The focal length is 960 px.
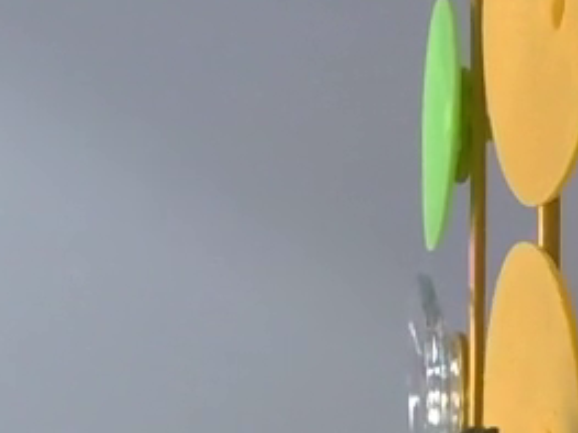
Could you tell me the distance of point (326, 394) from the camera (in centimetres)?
83.4

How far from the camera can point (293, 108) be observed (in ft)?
2.580

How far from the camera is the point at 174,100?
2.596ft

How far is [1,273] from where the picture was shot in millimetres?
828

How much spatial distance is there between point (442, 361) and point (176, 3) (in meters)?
0.564

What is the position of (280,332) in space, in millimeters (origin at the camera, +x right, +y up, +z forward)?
(-4, -98, 825)

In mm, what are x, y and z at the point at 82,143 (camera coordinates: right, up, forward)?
(-150, 54, 803)

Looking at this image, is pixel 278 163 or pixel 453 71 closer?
pixel 453 71

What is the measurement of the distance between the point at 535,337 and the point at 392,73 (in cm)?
63.4

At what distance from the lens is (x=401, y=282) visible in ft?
2.656

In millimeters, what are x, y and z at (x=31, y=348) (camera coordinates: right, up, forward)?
(-197, -107, 839)

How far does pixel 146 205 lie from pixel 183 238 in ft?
0.124

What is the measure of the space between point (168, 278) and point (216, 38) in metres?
0.195

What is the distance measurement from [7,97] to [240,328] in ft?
0.804

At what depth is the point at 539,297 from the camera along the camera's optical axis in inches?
6.13

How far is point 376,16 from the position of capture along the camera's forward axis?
0.767 metres

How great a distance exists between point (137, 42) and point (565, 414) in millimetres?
681

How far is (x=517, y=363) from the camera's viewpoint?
6.59 inches

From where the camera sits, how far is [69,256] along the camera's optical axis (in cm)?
82.2
